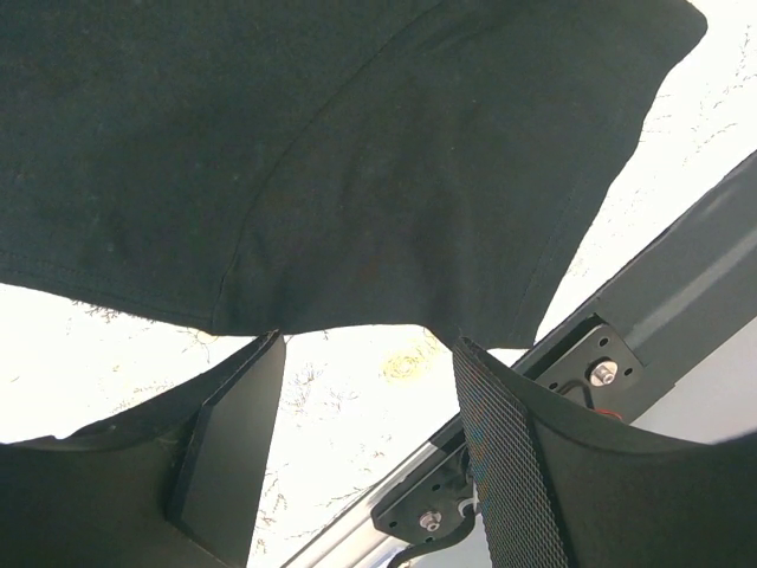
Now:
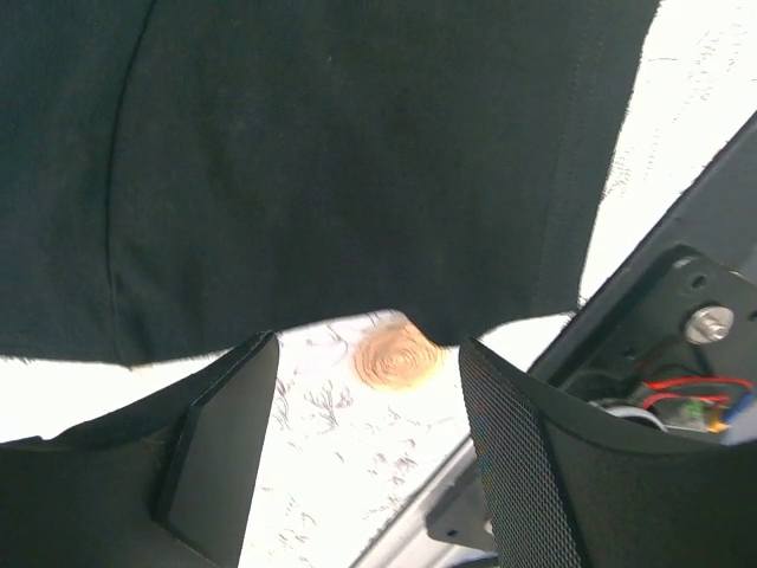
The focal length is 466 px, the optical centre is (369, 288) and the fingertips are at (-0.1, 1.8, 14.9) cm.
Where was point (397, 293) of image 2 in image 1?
[425, 314]
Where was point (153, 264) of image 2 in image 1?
[269, 253]
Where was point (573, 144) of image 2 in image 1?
[558, 236]
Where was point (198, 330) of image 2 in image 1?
[277, 314]
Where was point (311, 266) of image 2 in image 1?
[378, 281]
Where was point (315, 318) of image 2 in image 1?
[363, 322]
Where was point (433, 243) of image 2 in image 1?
[462, 281]
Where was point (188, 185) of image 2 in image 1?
[318, 201]
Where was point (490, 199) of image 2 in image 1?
[504, 259]
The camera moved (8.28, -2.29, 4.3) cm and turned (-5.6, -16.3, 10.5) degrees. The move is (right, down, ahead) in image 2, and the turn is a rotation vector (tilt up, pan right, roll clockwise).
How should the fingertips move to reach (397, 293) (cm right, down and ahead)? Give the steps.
Same point in image 1: (425, 314)
Lens distortion: small
Corrected for the turn = (425, 314) rotated by (5.6, 16.3, -10.5) degrees = (568, 244)
Disparity in x = 568 - 397 = 171 px
Pixels from centre = 568 - 369 = 199 px
Depth = (focal length * move right - pixels from centre * move ahead) / disparity = (466 * 8.28 - 199 * 4.3) / 171 = (3858.48 - 855.7) / 171 = 3002.78 / 171 = 17.6 cm
Right of the camera = (x - centre x) * depth / focal length = (397 - 369) * 17.6 / 466 = 1.1 cm
Down from the camera = (y - centre y) * depth / focal length = (293 - 288) * 17.6 / 466 = 0.2 cm
Offset = (right, down, depth) - fingertips = (1.1, 0.2, 17.6) - (-0.1, 1.8, 14.9) = (1.2, -1.6, 2.7) cm
Between the fingers? no
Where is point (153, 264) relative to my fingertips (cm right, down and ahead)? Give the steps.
Same point in image 1: (269, 253)
Lens distortion: small
Corrected for the turn = (269, 253) rotated by (5.6, 16.3, -10.5) degrees = (393, 215)
Disparity in x = 393 - 153 = 240 px
Pixels from centre = 393 - 369 = 24 px
Depth = (focal length * move right - pixels from centre * move ahead) / disparity = (466 * 8.28 - 24 * 4.3) / 240 = (3858.48 - 103.2) / 240 = 3755.28 / 240 = 15.6 cm
Right of the camera = (x - centre x) * depth / focal length = (153 - 369) * 15.6 / 466 = -7.2 cm
Down from the camera = (y - centre y) * depth / focal length = (264 - 288) * 15.6 / 466 = -0.8 cm
Offset = (right, down, depth) - fingertips = (-7.2, -0.8, 15.6) - (-0.1, 1.8, 14.9) = (-7.1, -2.6, 0.7) cm
Between the fingers? no
